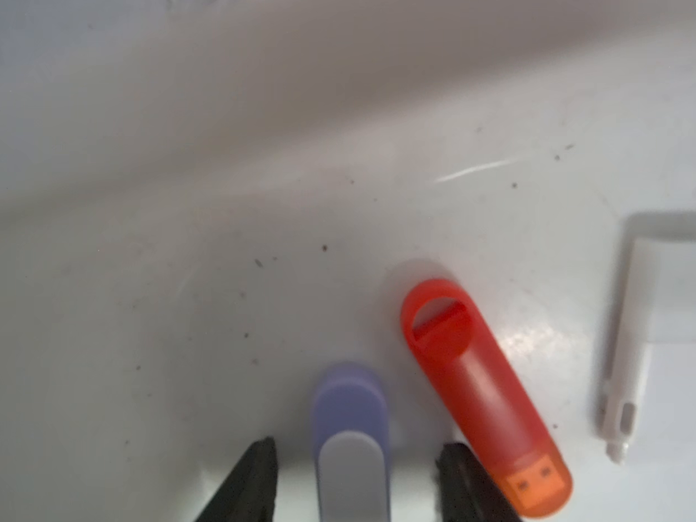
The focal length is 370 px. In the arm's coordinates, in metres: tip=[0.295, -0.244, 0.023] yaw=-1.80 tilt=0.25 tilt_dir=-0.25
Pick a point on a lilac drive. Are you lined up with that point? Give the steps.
Lilac drive: pixel (351, 488)
Where the gripper would land: (366, 463)
Offset right in the picture ≈ -0.003 m
Offset up in the picture ≈ 0.005 m (measured in the arm's xy plane; from this camera angle, the point appears below the landing spot)
Picture right, in the arm's axes = (cos(yaw), sin(yaw)) = (cos(-1.80), sin(-1.80)) = (-0.227, -0.974)
Picture up, in the arm's axes = (-sin(yaw), cos(yaw)) = (0.974, -0.227)
Move = offset right * picture right + offset up * picture up = -0.003 * (-0.227, -0.974) + 0.005 * (0.974, -0.227) = (0.006, 0.002) m
Goal = tip + move = (0.295, -0.244) + (0.006, 0.002) = (0.301, -0.242) m
Length of the move = sqrt(0.006^2 + 0.002^2) = 0.006 m
Lined up (within 0.02 m)? 0.006 < 0.02, so yes
